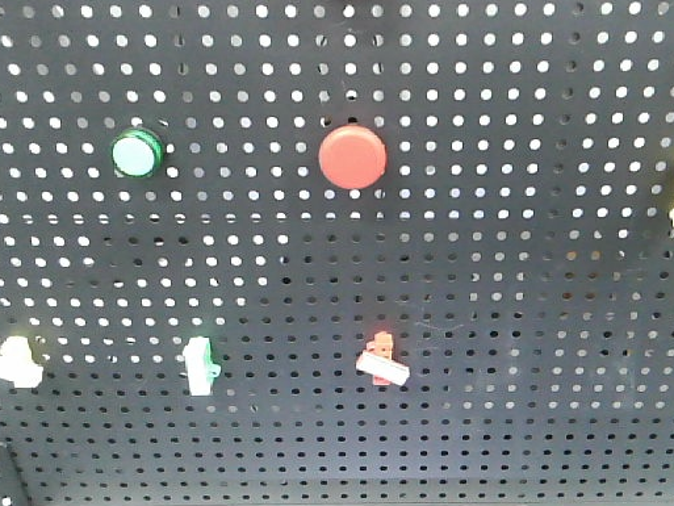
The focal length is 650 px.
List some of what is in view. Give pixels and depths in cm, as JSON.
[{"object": "green white small knob", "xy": [202, 369], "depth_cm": 44.4}, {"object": "black perforated pegboard panel", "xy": [277, 216], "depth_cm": 41.0}, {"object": "red white small knob", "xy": [377, 360], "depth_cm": 44.8}, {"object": "yellow white small knob", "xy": [16, 363], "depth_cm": 44.9}]
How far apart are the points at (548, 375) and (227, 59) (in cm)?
30.8
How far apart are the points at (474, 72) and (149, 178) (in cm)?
20.9
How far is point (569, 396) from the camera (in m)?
0.482
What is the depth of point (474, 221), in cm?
41.6
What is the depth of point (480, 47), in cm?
36.8
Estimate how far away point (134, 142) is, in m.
0.379
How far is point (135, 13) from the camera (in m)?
0.358
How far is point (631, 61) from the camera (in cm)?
37.4
